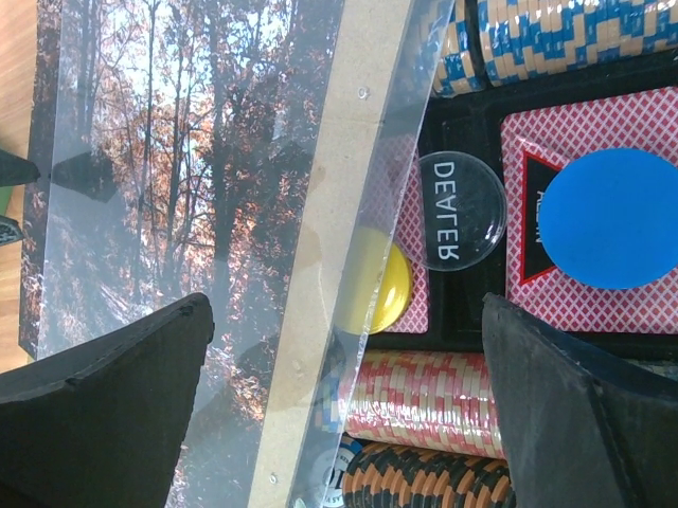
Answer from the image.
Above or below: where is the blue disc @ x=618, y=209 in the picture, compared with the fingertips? above
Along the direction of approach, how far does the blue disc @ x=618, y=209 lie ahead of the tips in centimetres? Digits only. 3.1
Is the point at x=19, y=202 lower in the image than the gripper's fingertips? no
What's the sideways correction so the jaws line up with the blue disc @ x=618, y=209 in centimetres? 9.6 to the right
